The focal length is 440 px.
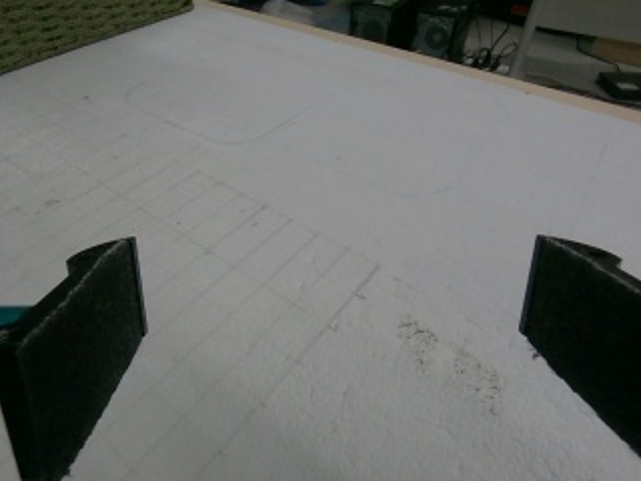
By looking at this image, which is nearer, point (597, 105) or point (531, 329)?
point (531, 329)

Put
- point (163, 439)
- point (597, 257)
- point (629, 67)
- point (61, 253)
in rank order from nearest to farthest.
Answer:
point (597, 257), point (163, 439), point (61, 253), point (629, 67)

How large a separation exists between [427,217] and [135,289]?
0.201 m

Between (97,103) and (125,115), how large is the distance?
38 millimetres

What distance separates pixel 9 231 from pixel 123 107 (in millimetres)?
153

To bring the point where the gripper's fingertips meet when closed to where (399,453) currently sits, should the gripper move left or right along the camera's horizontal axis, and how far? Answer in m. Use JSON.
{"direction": "right", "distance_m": 0.029}

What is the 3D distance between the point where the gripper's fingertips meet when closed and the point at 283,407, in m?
0.086

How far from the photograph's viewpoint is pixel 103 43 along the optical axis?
1.455 feet

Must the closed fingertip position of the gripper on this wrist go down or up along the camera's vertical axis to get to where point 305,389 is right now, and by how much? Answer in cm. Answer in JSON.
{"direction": "down", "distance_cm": 5.5}

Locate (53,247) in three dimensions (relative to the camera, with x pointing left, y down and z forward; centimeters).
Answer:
(14.6, 0.4, 22.6)

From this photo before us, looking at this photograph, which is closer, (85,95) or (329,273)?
(329,273)

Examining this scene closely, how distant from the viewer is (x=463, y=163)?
0.307m

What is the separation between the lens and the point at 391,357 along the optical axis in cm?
19.2

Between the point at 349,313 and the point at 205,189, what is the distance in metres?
0.126

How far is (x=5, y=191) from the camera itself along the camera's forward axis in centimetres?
25.8

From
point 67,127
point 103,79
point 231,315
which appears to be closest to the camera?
point 231,315

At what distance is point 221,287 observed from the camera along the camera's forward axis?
0.702ft

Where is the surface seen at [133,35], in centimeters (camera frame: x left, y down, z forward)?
(20.8, -22.8, 46.6)

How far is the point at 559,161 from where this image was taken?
0.314 metres

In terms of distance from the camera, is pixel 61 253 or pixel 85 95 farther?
pixel 85 95

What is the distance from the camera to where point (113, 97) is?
0.355 m

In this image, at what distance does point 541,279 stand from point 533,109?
0.322 metres

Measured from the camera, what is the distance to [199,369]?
0.595 ft

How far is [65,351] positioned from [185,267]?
0.161 m

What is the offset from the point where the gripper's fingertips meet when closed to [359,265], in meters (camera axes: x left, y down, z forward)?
(-0.020, 0.007, 0.118)

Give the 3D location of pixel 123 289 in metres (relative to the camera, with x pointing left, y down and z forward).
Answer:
(0.040, 0.010, 0.085)

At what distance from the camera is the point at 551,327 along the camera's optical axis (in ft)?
0.309
